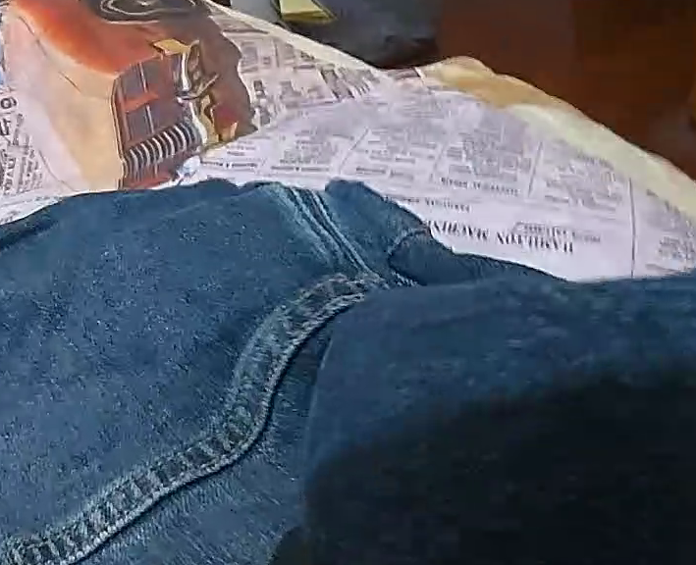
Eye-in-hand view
<question>What's the z-distance of the bed at (491, 157) from the camera?
1: 28.0 cm
2: 56.5 cm</question>
<answer>1</answer>
<question>From where the camera stands, is the surface at (652, 238) or the jeans at (550, 481) closer?
1: the surface at (652, 238)
2: the jeans at (550, 481)</question>
<answer>2</answer>
<question>Tell me whether the surface at (294, 90) is closer to the camera than the surface at (395, 199).
1: Yes
2: No</question>
<answer>2</answer>
<question>Could you estimate how far the surface at (425, 270) is from the camera?
1: 58.3 cm
2: 30.5 cm
3: 111.4 cm
4: 16.0 cm</question>
<answer>4</answer>
